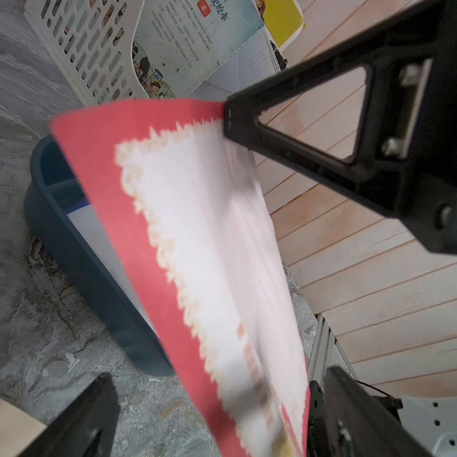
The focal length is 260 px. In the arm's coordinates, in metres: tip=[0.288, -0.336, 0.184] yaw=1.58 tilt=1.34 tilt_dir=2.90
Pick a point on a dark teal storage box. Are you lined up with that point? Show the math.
Dark teal storage box: at (109, 303)
Going straight down, the gripper lands at: (50, 434)
Offset right in the picture ≈ -0.003 m
Offset up in the picture ≈ 0.078 m
Picture right, in the arm's axes = (cos(yaw), sin(yaw)) = (cos(1.58), sin(1.58)) = (-0.009, 1.000)
Picture up, in the arm's axes = (-sin(yaw), cos(yaw)) = (-1.000, -0.009)
Move = offset right × picture right + offset up × picture up = -0.003 × (-0.009, 1.000) + 0.078 × (-1.000, -0.009) = (-0.078, -0.004) m
New position = tip + move = (0.288, -0.336) + (-0.078, -0.004) = (0.210, -0.340) m
Length of the move = √((-0.078)² + (-0.004)²) = 0.078 m
Lined up (within 0.02 m)? 0.078 ≥ 0.02, so no
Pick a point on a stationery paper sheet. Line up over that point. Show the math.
Stationery paper sheet: at (170, 184)
Going straight down, the gripper lands at: (50, 434)
Offset right in the picture ≈ -0.056 m (measured in the arm's xy plane; from this camera angle, the point appears right of the landing spot)
Offset up in the picture ≈ 0.025 m
Picture right, in the arm's axes = (cos(yaw), sin(yaw)) = (cos(1.58), sin(1.58)) = (-0.009, 1.000)
Picture up, in the arm's axes = (-sin(yaw), cos(yaw)) = (-1.000, -0.009)
Move = offset right × picture right + offset up × picture up = -0.056 × (-0.009, 1.000) + 0.025 × (-1.000, -0.009) = (-0.024, -0.056) m
New position = tip + move = (0.288, -0.336) + (-0.024, -0.056) = (0.264, -0.392) m
Length of the move = √((-0.024)² + (-0.056)²) = 0.061 m
Lined up before moving (within 0.02 m)? 0.061 ≥ 0.02, so no
